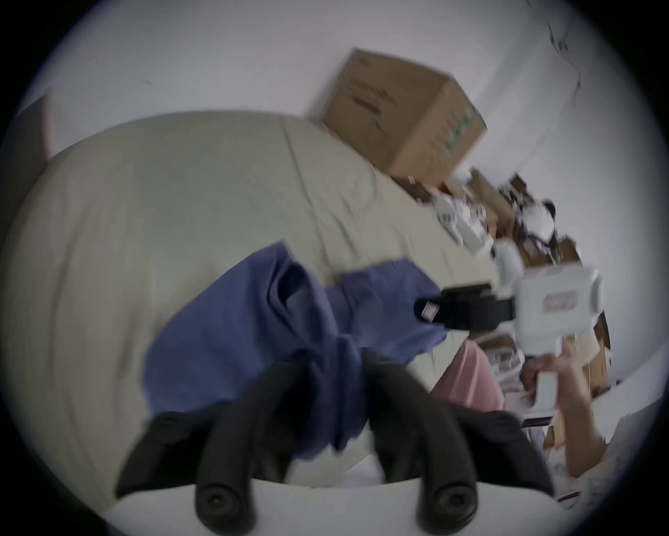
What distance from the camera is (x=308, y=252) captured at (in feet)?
1.05

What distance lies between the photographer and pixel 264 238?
11.85 inches

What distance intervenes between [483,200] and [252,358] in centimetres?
171.5

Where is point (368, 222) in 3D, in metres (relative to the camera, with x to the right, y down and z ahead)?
(0.076, -0.102, 0.436)

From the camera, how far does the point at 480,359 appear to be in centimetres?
31.5

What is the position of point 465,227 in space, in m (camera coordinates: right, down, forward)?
(0.485, -0.151, 0.621)

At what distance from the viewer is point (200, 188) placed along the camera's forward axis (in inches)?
12.12

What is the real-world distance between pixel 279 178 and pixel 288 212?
0.12 meters

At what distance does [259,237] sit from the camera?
29.9 cm

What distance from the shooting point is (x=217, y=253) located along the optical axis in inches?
9.96

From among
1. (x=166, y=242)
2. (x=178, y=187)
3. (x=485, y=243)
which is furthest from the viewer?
(x=485, y=243)

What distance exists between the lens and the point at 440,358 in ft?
0.99

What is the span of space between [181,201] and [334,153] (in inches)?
20.95

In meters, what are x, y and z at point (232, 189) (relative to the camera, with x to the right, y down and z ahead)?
(-0.199, -0.153, 0.337)

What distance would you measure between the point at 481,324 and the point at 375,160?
72.0 cm

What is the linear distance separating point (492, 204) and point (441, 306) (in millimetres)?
1534

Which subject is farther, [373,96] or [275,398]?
[373,96]

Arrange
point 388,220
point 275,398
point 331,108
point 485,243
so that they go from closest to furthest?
1. point 275,398
2. point 388,220
3. point 485,243
4. point 331,108

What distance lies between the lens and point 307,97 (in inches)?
30.75

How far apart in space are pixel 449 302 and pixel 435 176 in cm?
95.6

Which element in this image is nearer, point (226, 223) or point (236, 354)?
point (236, 354)

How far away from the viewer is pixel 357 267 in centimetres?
34.2

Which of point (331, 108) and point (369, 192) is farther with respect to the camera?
point (331, 108)
